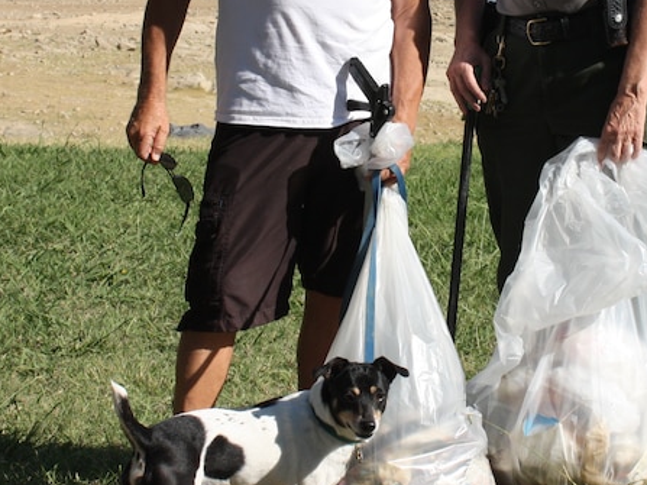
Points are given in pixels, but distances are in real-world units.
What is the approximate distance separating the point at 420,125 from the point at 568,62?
7.93 meters

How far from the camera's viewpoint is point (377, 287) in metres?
3.50

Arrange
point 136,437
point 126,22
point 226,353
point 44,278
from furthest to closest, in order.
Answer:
point 126,22, point 44,278, point 226,353, point 136,437

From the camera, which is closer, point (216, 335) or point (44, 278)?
point (216, 335)

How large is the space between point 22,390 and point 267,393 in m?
0.71

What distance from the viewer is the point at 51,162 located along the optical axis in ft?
25.2

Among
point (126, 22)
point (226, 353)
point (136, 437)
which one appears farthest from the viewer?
point (126, 22)

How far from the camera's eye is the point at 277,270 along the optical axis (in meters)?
3.59

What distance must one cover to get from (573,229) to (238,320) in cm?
82

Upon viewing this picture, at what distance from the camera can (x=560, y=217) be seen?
12.1 ft

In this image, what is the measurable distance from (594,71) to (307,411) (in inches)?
40.9

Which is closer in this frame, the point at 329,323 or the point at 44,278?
the point at 329,323

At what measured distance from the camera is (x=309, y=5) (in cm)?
341

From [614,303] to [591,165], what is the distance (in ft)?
1.09

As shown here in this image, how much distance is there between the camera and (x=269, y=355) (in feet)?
16.3

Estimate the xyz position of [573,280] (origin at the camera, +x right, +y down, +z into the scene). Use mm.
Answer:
(591, 90, 3663)

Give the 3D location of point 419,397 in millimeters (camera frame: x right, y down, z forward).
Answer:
(215, 347, 3515)

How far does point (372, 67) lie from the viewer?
3.53 meters

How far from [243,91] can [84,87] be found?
361 inches

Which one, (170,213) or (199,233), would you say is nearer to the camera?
(199,233)

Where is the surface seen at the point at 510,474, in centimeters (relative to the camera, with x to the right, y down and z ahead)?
(44, 55, 372)

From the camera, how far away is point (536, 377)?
3.69 m

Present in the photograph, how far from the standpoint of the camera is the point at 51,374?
4796 mm
